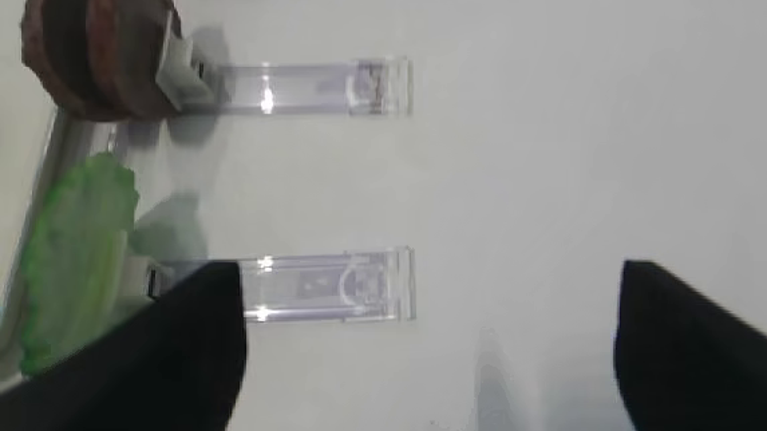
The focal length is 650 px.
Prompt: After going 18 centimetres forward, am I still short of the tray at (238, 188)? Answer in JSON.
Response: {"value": true}

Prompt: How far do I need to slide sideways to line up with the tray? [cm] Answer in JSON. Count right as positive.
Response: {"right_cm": -10.9}

